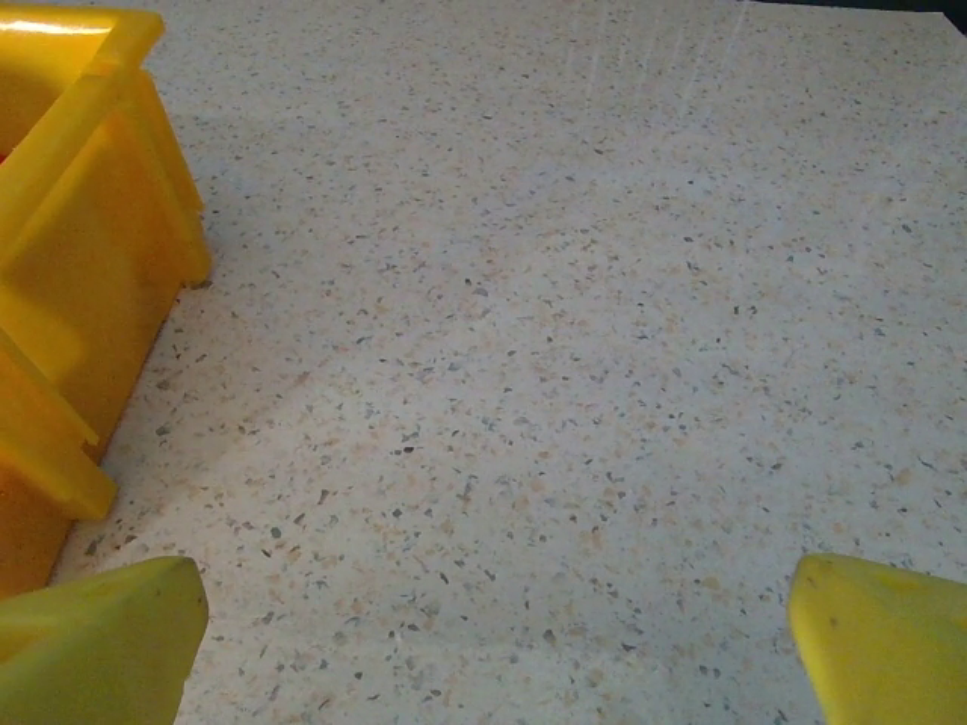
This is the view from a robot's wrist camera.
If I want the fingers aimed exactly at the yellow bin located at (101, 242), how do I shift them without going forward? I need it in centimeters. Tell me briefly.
It needs 10.6cm to the left and 3.2cm up.

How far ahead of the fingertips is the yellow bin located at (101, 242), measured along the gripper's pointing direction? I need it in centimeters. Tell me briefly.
About 9.0cm along the axis.

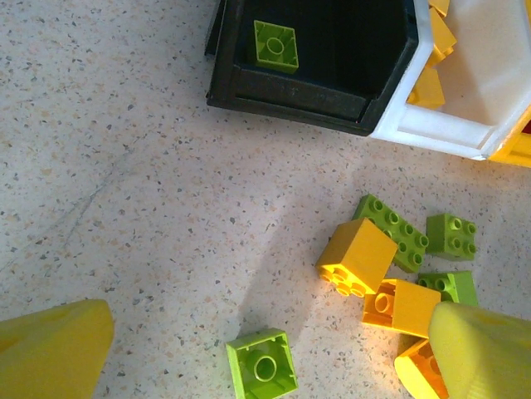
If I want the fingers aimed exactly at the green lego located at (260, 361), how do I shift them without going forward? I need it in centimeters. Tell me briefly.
It needs 0.5cm to the left and 8.9cm down.

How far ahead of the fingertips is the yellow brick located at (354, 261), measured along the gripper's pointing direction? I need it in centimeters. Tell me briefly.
About 9.5cm along the axis.

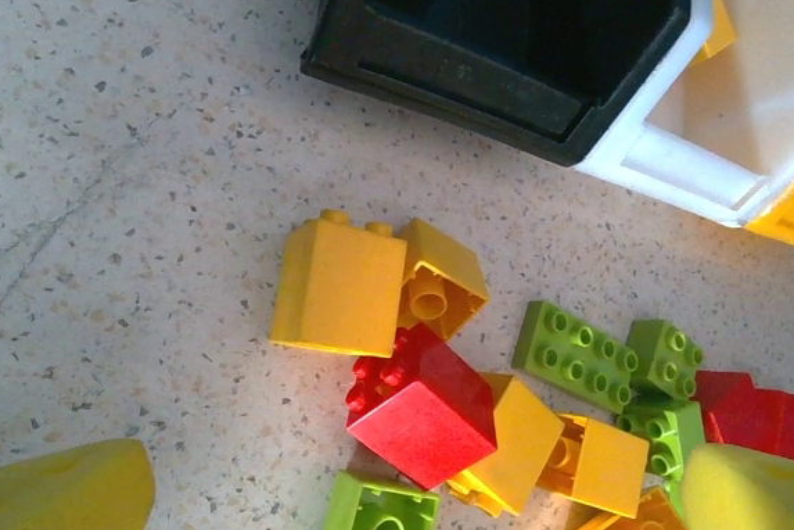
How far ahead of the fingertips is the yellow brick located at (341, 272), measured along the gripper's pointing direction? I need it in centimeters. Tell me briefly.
About 7.9cm along the axis.

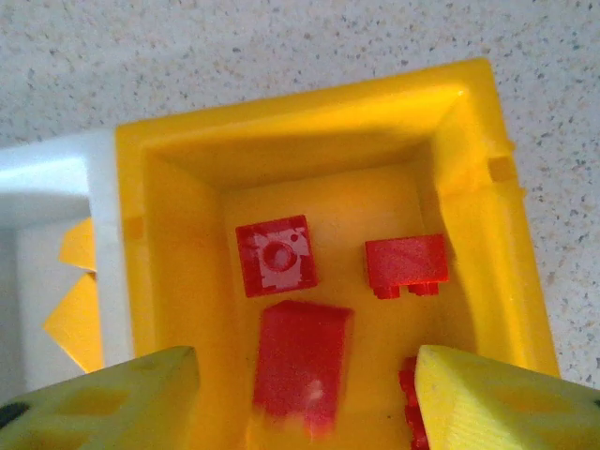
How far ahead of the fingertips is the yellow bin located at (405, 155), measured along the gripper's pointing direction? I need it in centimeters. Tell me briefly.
About 9.8cm along the axis.

